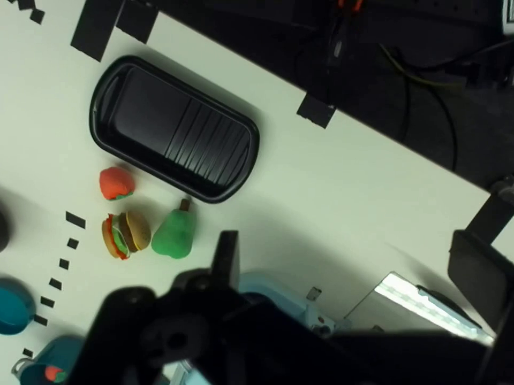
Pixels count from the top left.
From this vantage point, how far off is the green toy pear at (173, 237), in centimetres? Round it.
63 cm
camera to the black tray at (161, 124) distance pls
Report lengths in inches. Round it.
25 in
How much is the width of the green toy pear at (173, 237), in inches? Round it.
2 in
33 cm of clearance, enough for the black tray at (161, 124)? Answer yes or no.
yes
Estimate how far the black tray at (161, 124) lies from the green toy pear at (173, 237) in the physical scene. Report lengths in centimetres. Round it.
18 cm
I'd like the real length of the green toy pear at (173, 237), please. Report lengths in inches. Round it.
3 in
